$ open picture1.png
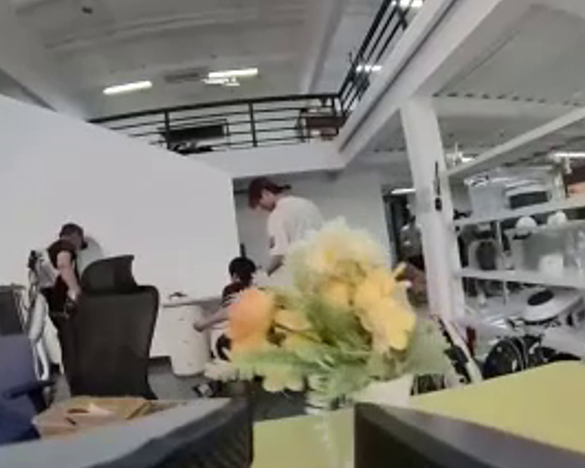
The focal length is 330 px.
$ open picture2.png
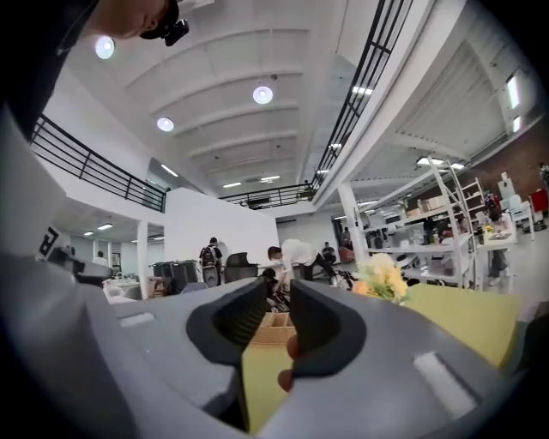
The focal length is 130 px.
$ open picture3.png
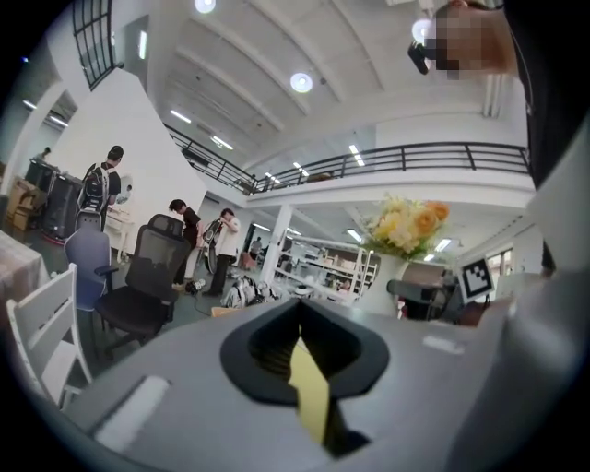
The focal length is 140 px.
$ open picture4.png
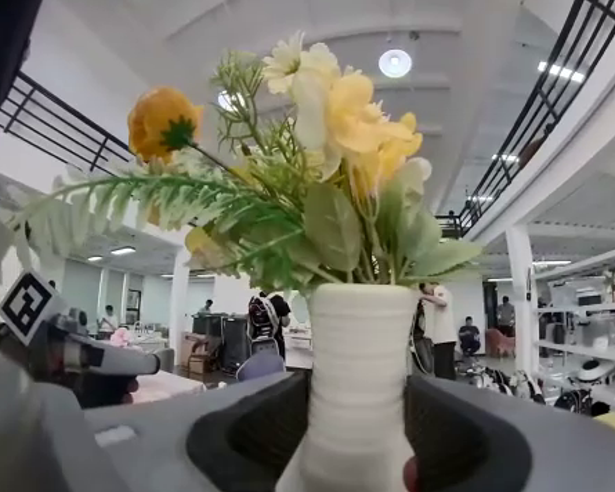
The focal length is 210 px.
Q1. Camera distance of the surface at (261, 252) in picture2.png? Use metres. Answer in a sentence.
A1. The estimated depth of the surface at (261, 252) in picture2.png from the camera is 3.43 meters.

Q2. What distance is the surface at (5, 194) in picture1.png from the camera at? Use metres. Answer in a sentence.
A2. The surface at (5, 194) in picture1.png lies at roughly 3.10 meters from the camera.

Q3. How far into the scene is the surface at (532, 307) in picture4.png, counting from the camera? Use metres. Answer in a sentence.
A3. From the lens, the surface at (532, 307) in picture4.png is about 1.62 meters away.

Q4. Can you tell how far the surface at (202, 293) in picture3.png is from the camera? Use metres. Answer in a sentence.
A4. The surface at (202, 293) in picture3.png has a depth from the camera of 2.14 meters.

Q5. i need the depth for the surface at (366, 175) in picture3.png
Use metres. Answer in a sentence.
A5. The distance between the lens and the surface at (366, 175) in picture3.png is 2.27 meters.

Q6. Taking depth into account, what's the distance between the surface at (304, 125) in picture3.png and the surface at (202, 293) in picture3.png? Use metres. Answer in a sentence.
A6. The surface at (304, 125) in picture3.png and the surface at (202, 293) in picture3.png sit about 6.03 meters from each other.

